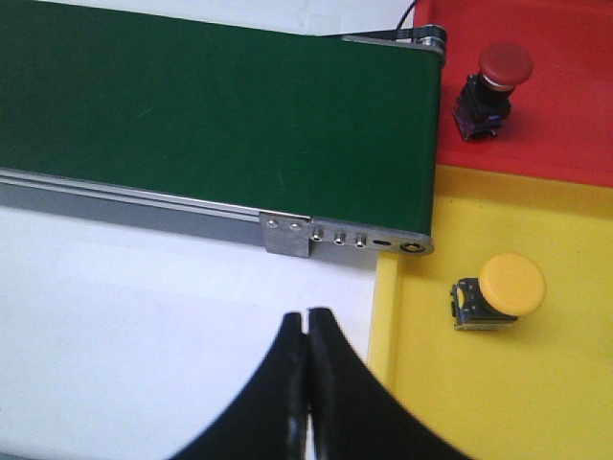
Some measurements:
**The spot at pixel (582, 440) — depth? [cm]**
31.0

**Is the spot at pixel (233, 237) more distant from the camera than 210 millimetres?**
Yes

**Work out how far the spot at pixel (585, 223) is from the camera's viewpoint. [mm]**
373

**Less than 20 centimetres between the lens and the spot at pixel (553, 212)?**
No

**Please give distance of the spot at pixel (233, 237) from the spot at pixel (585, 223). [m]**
0.277

